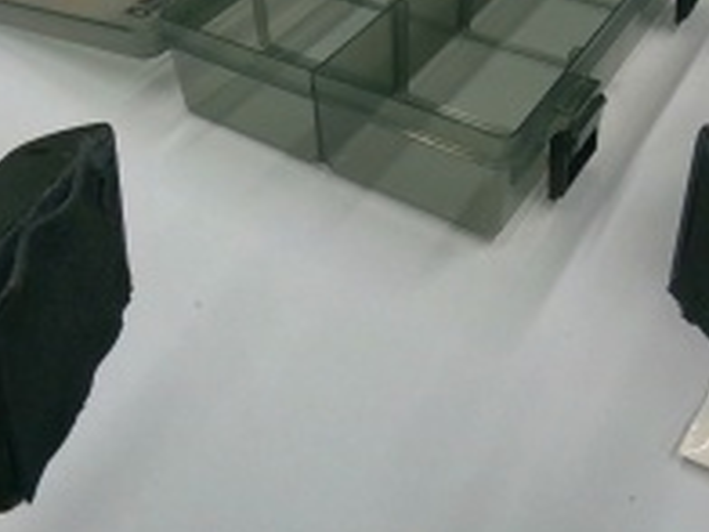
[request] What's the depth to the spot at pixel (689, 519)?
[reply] 0.182 meters
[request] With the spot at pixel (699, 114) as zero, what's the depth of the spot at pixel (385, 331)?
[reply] -0.056 meters
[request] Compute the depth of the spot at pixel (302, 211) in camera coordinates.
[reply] 0.252 meters
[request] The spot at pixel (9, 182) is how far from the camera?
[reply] 0.087 meters
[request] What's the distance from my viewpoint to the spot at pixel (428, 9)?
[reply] 0.283 meters
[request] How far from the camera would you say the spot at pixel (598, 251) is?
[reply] 0.236 meters
